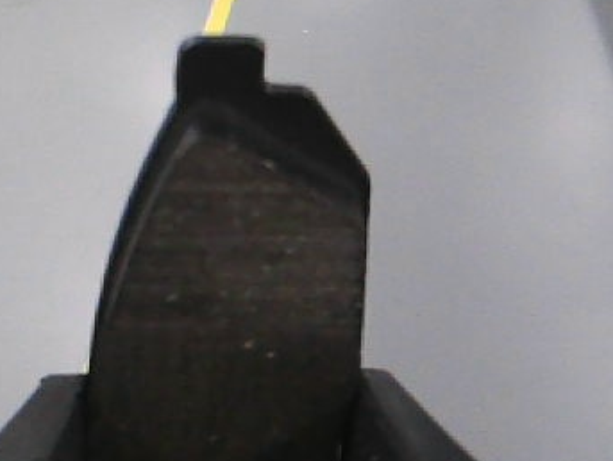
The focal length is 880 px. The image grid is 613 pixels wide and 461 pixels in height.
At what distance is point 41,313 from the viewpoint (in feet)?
4.99

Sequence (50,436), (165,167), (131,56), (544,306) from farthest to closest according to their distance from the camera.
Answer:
(131,56) → (544,306) → (165,167) → (50,436)

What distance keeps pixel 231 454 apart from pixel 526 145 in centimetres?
189.2

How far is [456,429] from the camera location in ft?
4.49

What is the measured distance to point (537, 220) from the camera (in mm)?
1770

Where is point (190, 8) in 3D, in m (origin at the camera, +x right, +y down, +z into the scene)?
(-0.330, -0.637, 2.483)

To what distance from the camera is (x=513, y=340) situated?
4.975 ft

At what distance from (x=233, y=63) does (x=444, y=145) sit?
6.159 ft

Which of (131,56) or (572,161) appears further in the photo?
(131,56)

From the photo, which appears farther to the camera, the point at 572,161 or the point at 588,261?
the point at 572,161

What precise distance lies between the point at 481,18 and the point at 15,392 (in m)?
1.65

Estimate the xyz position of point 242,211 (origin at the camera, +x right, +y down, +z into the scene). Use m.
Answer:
(-0.009, -0.003, 0.125)

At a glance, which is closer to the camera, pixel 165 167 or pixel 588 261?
pixel 165 167

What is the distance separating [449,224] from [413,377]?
0.41 metres

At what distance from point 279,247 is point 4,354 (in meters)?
1.42

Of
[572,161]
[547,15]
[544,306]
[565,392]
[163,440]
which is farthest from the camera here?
[547,15]

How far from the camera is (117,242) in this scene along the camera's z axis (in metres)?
0.14

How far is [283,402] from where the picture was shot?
15.4 centimetres

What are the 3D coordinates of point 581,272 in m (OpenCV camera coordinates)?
(0.492, 0.075, 1.655)

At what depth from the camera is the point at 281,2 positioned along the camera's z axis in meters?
2.52

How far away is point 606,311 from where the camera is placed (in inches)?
62.23

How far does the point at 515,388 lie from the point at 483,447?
0.444 feet

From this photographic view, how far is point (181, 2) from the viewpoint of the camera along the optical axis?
8.250 feet
